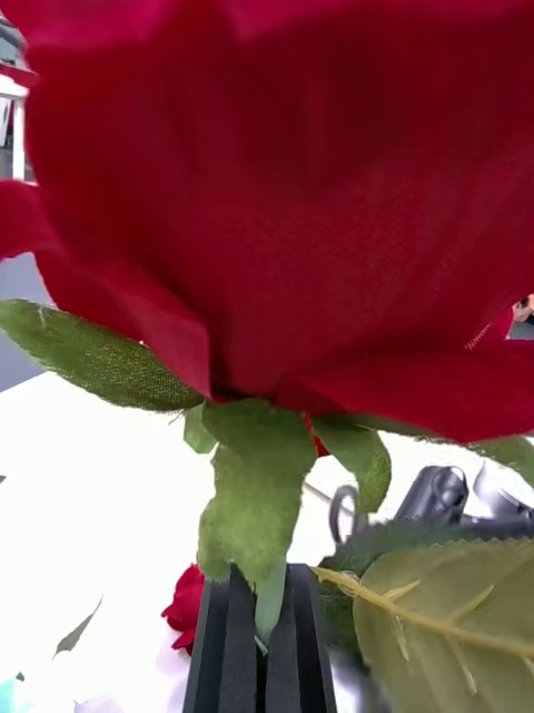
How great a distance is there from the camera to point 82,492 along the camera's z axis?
49.2 centimetres

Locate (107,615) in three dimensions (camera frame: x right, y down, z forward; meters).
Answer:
(-0.141, 0.233, 0.388)

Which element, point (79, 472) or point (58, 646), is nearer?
point (58, 646)

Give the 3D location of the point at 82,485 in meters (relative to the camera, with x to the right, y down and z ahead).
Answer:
(-0.209, 0.148, 0.501)

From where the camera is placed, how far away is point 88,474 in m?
0.52

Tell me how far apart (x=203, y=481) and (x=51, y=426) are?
210mm

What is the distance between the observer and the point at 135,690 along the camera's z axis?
1.135ft

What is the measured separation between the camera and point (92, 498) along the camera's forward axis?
1.609ft

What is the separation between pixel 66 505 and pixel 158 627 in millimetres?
167

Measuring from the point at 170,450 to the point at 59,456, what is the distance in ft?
0.45

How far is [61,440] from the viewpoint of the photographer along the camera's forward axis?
549 millimetres

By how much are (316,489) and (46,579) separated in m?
0.33

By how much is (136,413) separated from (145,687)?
0.35 m

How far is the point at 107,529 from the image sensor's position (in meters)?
0.46

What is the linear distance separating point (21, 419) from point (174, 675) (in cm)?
36.1

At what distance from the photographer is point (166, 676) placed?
360 mm

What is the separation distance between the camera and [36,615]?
37.2 cm

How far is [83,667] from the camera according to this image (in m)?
0.35

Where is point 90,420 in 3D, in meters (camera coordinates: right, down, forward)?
(-0.238, 0.087, 0.595)
